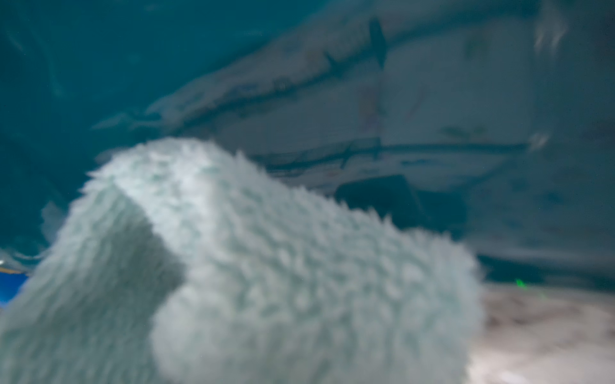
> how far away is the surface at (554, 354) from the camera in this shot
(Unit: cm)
Maybe 7.2 cm.
